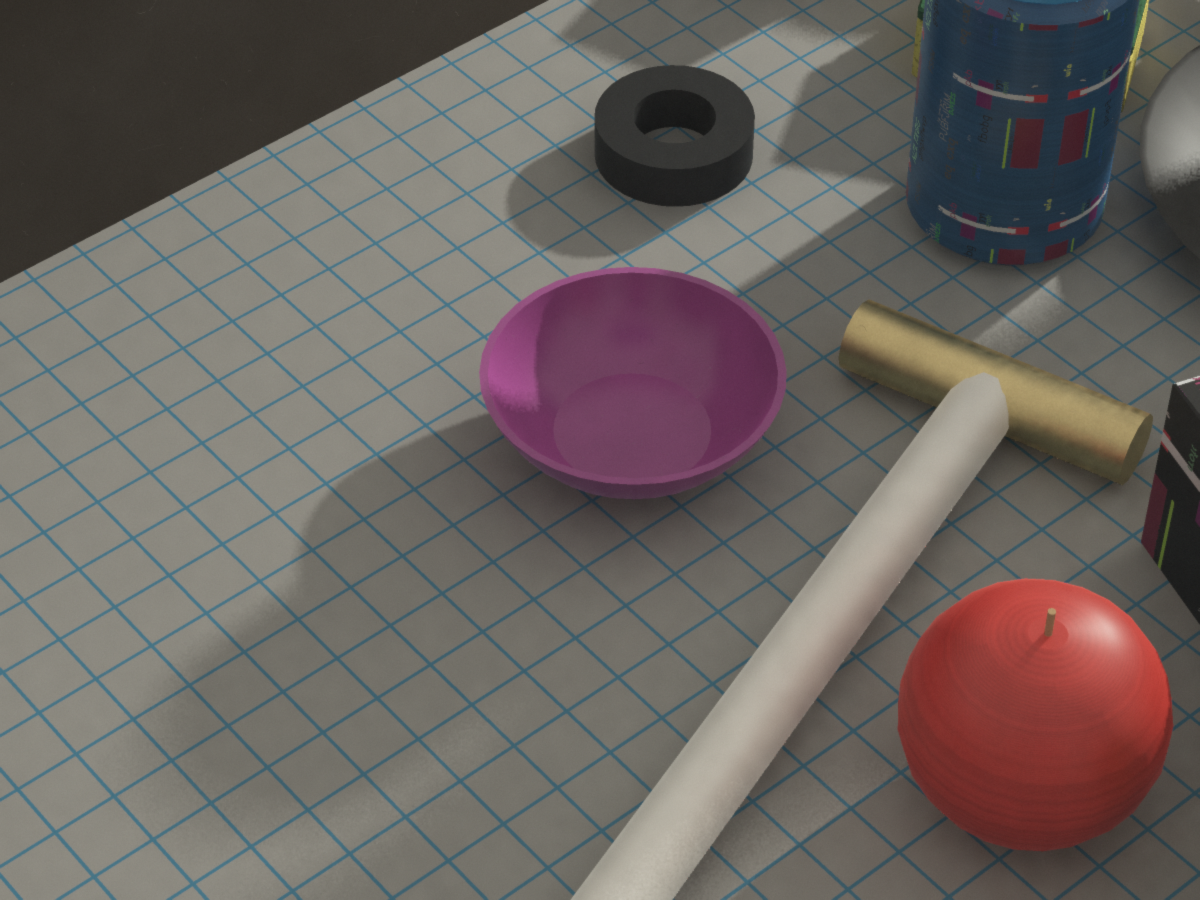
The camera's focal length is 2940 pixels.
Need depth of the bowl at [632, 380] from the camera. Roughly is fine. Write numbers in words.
one thousand fifty-five millimetres
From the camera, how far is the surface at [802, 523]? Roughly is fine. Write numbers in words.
one thousand thirteen millimetres
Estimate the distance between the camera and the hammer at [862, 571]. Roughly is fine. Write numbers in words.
nine hundred sixty-five millimetres
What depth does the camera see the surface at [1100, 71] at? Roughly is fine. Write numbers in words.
one thousand thirty-seven millimetres
